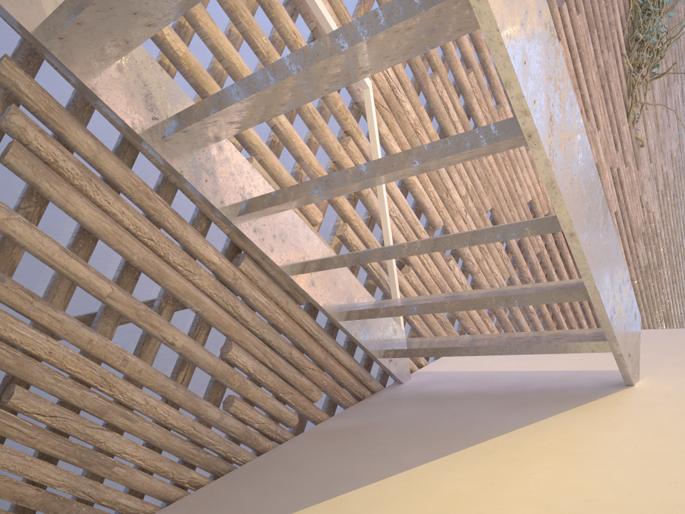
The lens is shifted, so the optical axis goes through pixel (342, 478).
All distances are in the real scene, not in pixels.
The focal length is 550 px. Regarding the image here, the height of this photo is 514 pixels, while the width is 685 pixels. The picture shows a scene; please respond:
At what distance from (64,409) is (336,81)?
0.55 meters

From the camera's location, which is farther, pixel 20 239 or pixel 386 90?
pixel 386 90

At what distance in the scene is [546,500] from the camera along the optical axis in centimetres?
69

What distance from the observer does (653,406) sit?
915mm

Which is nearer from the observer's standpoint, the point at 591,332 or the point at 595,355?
the point at 591,332

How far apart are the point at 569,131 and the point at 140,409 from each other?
2.26 feet

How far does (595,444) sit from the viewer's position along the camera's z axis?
0.82 m

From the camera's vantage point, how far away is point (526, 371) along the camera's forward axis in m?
1.25

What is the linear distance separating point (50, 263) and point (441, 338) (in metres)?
0.80

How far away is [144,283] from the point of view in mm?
2589

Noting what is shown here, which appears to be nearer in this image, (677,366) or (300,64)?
(300,64)

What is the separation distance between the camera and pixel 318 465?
37.2 inches

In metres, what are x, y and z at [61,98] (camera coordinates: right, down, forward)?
(-1.14, -1.54, 2.23)

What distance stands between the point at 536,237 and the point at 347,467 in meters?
1.54

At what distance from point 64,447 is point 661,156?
156 inches

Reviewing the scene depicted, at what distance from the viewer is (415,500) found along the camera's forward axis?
76 cm

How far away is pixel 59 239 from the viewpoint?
7.57 ft

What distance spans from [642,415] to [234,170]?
777mm

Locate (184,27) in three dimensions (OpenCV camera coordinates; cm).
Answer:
(-26, -74, 91)

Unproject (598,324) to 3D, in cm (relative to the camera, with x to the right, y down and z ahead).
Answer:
(127, -77, 274)

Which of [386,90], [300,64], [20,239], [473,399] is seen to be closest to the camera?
[300,64]

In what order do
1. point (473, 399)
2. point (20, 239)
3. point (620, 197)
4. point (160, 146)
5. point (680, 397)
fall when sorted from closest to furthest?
point (20, 239) → point (160, 146) → point (680, 397) → point (473, 399) → point (620, 197)

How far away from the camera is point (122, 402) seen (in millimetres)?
850
